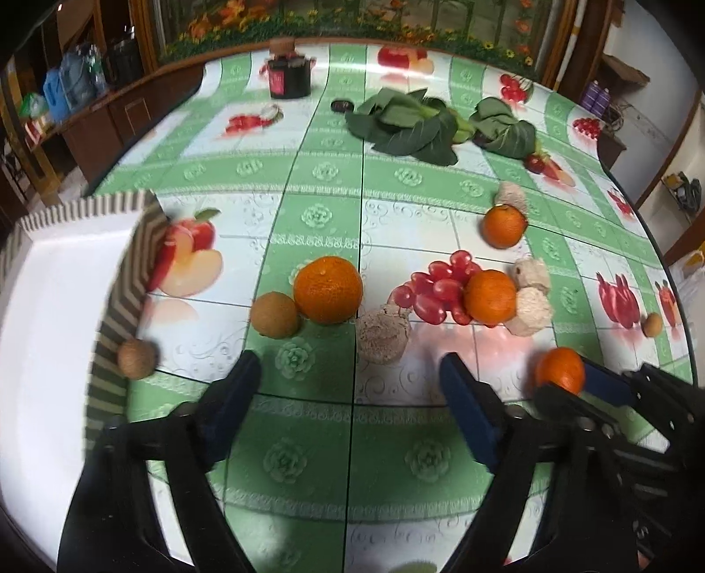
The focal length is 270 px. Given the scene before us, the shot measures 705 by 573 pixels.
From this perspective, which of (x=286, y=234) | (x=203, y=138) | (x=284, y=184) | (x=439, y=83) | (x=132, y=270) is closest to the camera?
(x=132, y=270)

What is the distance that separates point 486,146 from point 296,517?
0.36 meters

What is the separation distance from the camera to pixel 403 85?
0.33 meters

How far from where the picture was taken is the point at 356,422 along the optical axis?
12.0 centimetres

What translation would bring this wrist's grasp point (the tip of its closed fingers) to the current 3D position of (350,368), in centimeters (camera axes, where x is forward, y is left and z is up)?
(0.3, -0.1, -0.5)

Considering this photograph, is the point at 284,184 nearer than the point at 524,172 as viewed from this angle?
Yes

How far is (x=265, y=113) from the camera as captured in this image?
27.4 cm

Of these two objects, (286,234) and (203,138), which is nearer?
(286,234)

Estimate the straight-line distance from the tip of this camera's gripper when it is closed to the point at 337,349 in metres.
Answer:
0.01

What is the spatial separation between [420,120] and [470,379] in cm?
24.3

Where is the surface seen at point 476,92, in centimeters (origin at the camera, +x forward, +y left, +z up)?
(33.0, -21.3, 32.7)

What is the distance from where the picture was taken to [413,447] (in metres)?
0.11

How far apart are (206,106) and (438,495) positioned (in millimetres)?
499

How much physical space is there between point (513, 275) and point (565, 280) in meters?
0.07

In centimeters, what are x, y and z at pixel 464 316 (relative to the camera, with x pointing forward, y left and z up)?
(15.0, -6.8, -1.7)

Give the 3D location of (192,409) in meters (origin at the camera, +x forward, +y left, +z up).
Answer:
(0.069, 0.049, -0.038)

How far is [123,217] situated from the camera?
0.484 feet

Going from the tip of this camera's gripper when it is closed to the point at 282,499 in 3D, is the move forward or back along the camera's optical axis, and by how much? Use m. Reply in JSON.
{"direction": "back", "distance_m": 0.034}

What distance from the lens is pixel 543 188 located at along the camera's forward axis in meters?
0.24

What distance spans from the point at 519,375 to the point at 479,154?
9.37 inches

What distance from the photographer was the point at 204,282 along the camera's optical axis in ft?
0.50

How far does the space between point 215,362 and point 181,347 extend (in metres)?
0.03

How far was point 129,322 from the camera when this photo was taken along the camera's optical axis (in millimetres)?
121

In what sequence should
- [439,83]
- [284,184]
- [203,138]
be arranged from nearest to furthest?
[284,184], [203,138], [439,83]

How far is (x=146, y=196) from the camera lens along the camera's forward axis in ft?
0.46

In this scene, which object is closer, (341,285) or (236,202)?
(341,285)

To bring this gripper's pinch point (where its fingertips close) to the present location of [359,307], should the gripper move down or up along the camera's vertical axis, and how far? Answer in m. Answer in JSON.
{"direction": "up", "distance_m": 0.024}
